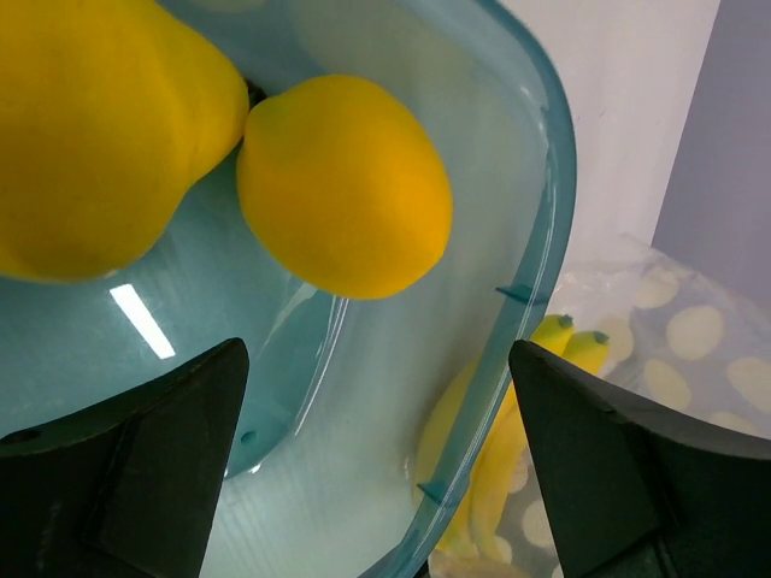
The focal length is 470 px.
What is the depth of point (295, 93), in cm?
13.6
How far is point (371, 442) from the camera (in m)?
0.297
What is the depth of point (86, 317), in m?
0.160
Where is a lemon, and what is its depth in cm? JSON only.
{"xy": [343, 186], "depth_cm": 13.6}
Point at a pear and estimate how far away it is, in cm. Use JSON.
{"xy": [84, 134], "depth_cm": 8.3}
